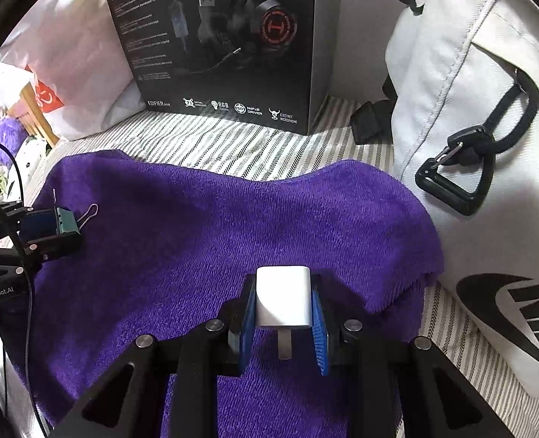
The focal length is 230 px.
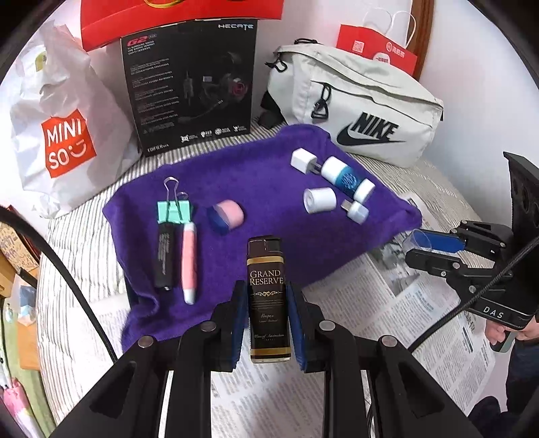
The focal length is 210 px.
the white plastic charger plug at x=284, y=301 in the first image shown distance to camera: 0.101 m
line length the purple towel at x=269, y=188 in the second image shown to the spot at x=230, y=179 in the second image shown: 0.057 m
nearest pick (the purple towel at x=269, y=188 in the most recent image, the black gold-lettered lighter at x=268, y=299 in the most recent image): The black gold-lettered lighter
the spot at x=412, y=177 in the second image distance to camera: 0.348 m
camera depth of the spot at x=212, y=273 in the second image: 0.199 m
